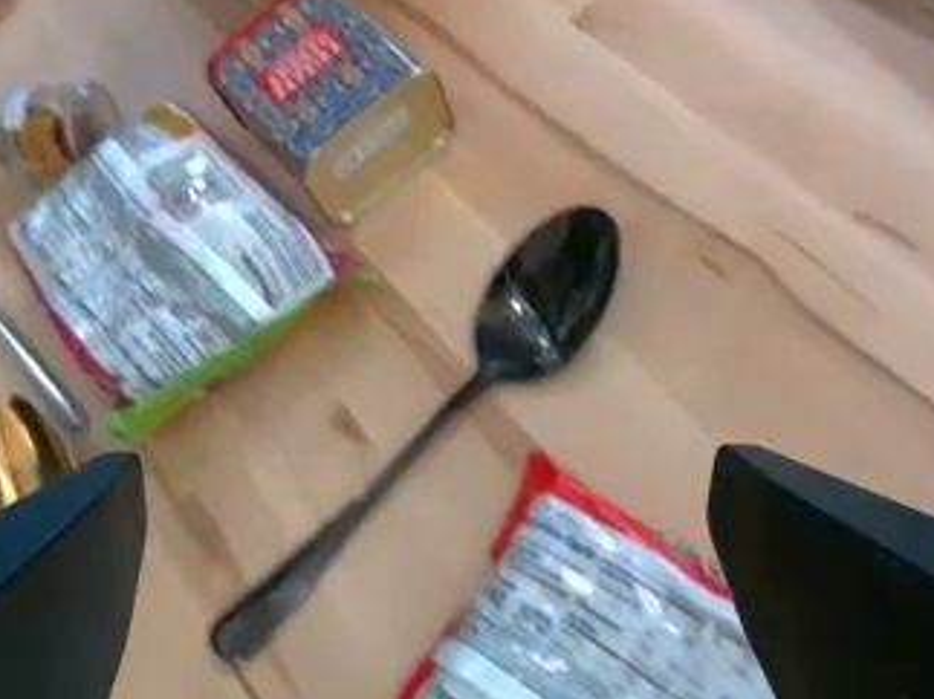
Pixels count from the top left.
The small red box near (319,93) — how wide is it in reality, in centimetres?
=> 6.5
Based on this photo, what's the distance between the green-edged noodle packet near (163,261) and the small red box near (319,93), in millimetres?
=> 88
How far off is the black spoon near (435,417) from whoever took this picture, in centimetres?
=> 34.0
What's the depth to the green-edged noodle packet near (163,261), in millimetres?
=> 367
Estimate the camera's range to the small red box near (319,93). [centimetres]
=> 36.4
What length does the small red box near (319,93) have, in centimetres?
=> 9.3
